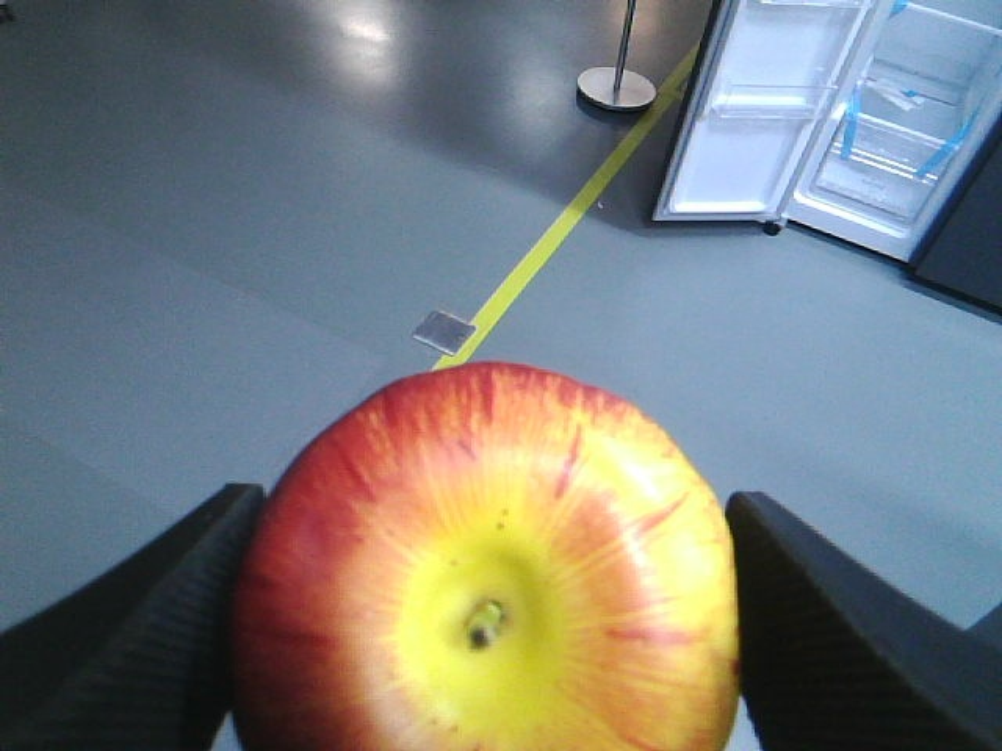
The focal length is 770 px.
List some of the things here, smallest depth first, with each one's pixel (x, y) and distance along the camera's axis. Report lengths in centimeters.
- open white refrigerator: [857, 121], 202.2 cm
- round metal stand: [617, 88], 263.5 cm

